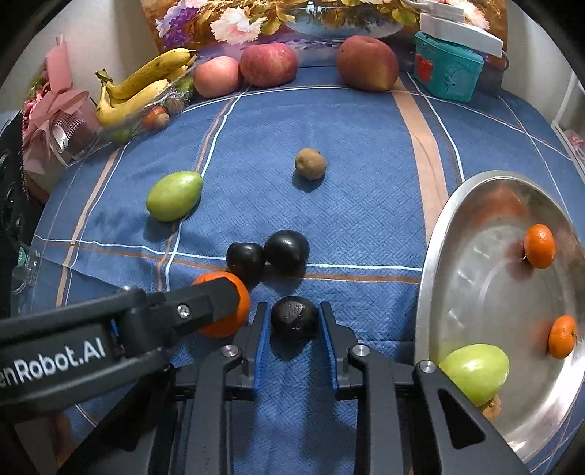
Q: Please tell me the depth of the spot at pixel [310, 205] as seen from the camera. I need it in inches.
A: 6 in from the camera.
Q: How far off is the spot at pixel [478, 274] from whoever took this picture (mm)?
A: I'd estimate 119 mm.
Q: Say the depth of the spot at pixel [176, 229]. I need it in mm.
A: About 174 mm from the camera.
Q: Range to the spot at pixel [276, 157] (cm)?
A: Around 18 cm.
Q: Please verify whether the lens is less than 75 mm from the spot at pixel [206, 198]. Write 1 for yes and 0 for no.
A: 0
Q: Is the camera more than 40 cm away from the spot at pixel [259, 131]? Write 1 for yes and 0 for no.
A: 0
